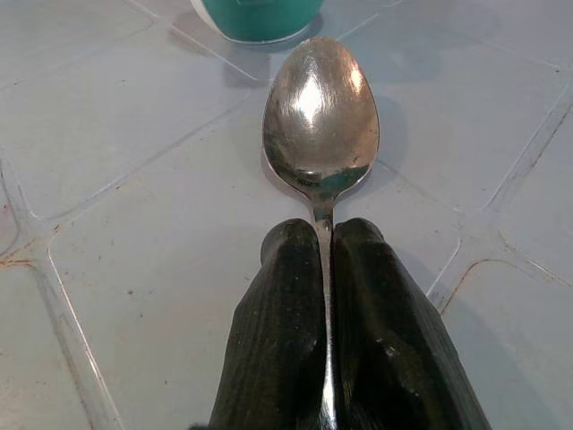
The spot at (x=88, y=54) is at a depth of 198mm.
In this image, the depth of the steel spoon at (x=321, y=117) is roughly 122mm.
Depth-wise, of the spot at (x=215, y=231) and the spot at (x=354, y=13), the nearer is the spot at (x=215, y=231).
